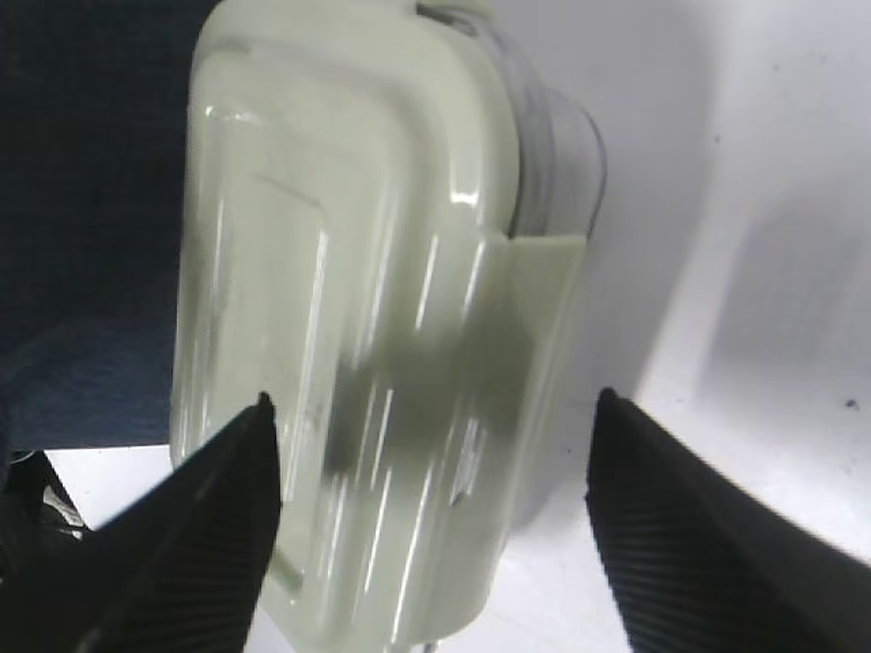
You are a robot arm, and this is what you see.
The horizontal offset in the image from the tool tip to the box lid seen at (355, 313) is 1.4cm left.
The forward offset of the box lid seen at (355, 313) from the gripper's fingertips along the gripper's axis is 1.1cm.
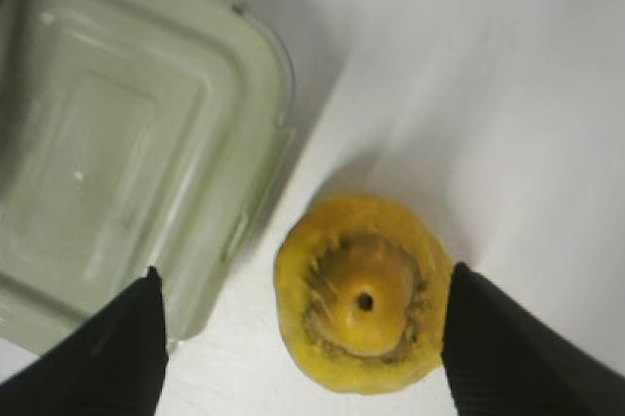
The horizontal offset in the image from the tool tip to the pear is 1.7cm right.
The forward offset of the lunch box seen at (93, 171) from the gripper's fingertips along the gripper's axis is 6.8cm.
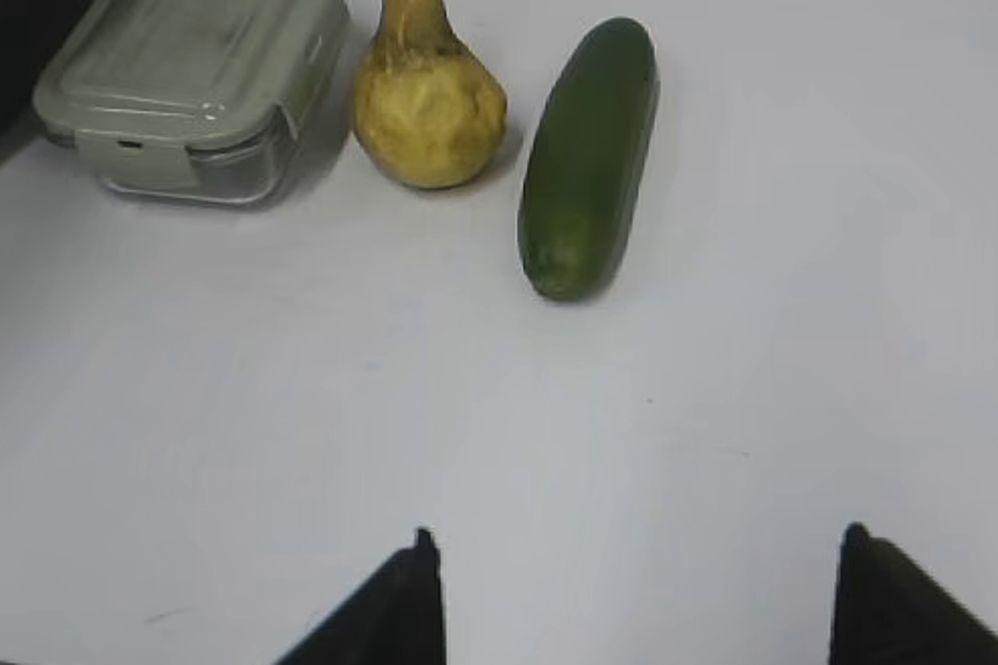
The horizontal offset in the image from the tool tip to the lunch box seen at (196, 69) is 17.5cm left.
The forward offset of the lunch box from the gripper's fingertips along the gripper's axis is 33.5cm.
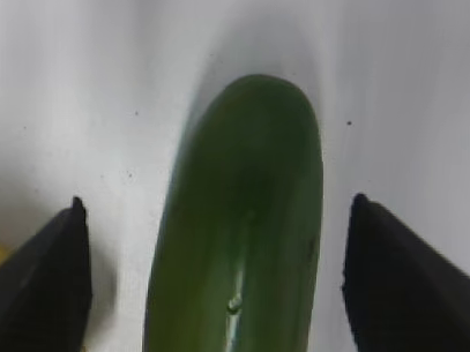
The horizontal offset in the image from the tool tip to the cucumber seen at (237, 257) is 0.5cm right.
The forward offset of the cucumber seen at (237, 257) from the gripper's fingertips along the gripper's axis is 1.0cm.
